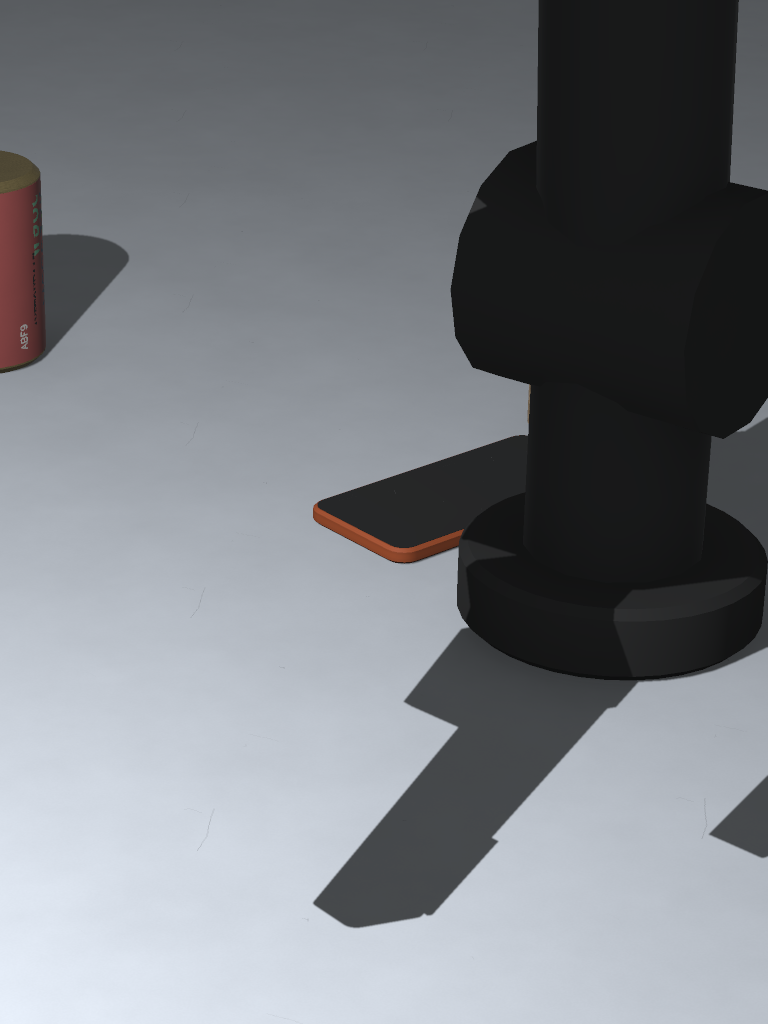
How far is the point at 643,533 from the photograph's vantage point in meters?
1.15

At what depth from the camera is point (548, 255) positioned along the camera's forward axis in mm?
1107

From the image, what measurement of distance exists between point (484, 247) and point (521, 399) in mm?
326

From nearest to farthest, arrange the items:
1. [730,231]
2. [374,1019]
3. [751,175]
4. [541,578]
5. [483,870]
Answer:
[374,1019]
[483,870]
[730,231]
[541,578]
[751,175]

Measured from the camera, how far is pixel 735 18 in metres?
1.08

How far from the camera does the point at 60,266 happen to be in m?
1.62

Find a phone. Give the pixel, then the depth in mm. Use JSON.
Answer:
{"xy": [427, 502], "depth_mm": 1298}

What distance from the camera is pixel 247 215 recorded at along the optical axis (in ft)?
5.65

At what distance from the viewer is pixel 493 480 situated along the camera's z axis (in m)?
1.32

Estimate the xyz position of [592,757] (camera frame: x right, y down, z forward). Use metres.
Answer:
(0.086, 0.102, 1.091)

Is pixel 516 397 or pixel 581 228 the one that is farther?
pixel 516 397

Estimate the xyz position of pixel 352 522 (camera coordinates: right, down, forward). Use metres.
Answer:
(-0.015, 0.005, 1.275)

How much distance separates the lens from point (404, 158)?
184.5 centimetres

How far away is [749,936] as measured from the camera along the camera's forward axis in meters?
0.97

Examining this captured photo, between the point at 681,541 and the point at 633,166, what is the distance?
0.18 metres

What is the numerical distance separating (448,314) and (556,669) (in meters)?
0.45

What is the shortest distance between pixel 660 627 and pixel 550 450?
0.09m
